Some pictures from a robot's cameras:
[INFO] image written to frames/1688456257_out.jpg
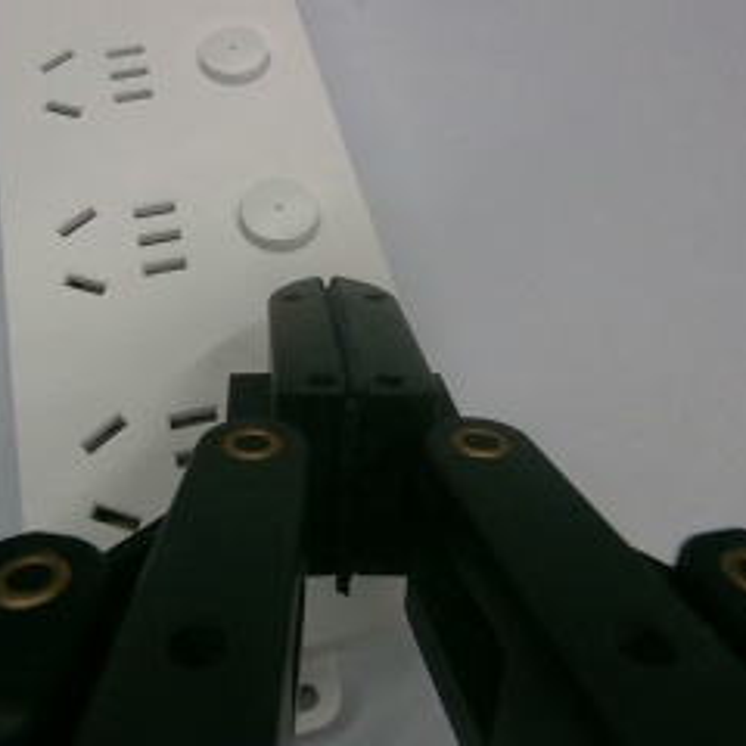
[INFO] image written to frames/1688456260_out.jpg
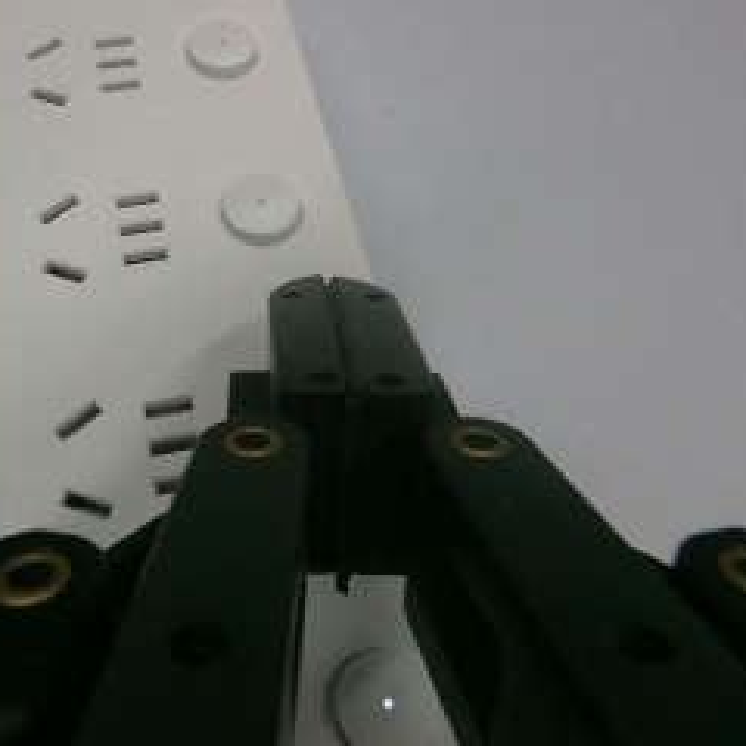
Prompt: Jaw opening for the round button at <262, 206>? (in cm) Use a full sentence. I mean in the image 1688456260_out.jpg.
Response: A grasp on the round button at <262, 206> requires a jaw opening of about 1.4 cm.

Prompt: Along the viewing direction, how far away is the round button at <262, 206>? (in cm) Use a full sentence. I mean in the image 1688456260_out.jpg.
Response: The camera is separated from the round button at <262, 206> by 12.3 cm.

